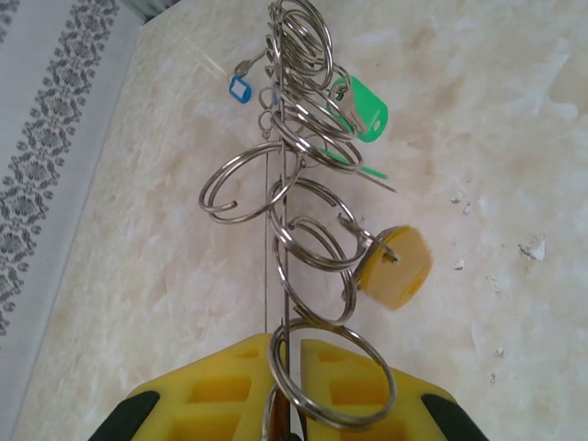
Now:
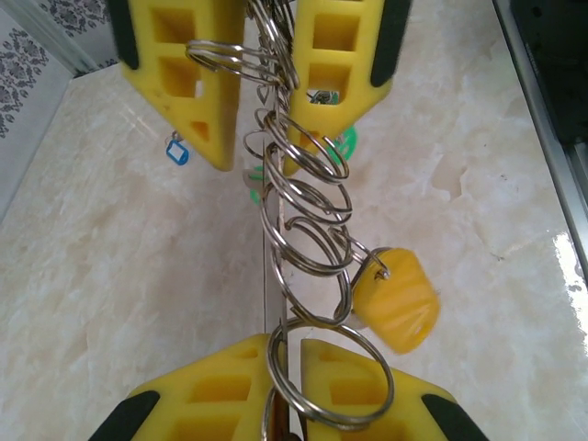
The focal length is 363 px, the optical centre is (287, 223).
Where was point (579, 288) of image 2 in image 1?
out of view
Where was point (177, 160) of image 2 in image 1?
[240, 98]
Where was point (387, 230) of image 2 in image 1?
[481, 162]
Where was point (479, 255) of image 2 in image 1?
out of view
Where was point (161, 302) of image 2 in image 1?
[229, 248]
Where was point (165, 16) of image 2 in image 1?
moved
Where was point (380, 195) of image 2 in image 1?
[474, 118]
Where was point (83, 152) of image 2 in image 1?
[154, 100]
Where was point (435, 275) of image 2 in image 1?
[547, 218]
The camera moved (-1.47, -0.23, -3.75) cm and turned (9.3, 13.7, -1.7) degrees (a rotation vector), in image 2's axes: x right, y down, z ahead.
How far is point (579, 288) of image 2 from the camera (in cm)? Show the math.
Match in image 1: out of view, so can't triangulate
Estimated depth ≈ 24.0 cm
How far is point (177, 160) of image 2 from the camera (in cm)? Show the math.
Match in image 1: (240, 98)
Lens distortion: small
With the camera's turn undone = (240, 98) rotated by (-9.3, -13.7, 1.7) degrees = (154, 153)
Shift in x = 154 - 177 = -23 px
Pixels from centre = 154 - 287 = -133 px
Depth = (focal length × move right - pixels from centre × move ahead) / shift = (363 × (-1.47) - (-133) × (-3.75)) / (-23) = (-533.61 - 498.75) / (-23) = -1032.36 / (-23) = 44.9 cm
